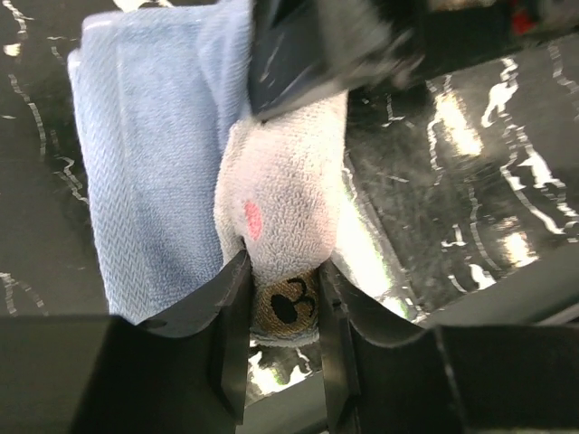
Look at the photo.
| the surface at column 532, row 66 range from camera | 0.16 meters |
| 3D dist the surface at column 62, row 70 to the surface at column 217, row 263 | 0.11 meters |
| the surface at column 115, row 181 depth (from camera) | 0.14 meters |
